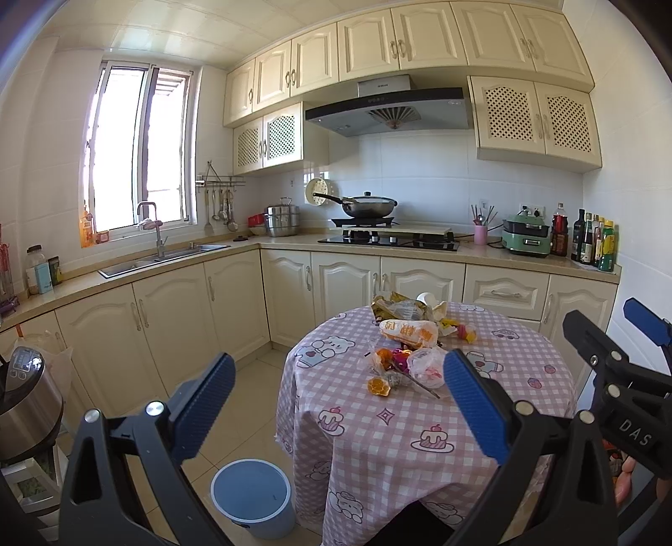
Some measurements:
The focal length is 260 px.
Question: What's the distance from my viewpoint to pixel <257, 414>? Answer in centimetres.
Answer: Roughly 119.3 cm.

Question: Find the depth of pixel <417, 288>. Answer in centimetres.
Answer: The camera is 118.2 cm from pixel <417, 288>.

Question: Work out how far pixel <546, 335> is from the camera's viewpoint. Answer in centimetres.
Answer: Its depth is about 89.1 cm.

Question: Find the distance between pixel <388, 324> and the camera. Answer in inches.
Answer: Looks like 19.3 in.

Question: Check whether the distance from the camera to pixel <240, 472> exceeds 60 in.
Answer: Nope.

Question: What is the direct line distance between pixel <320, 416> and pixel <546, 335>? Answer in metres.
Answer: Roughly 1.140 m in a straight line.

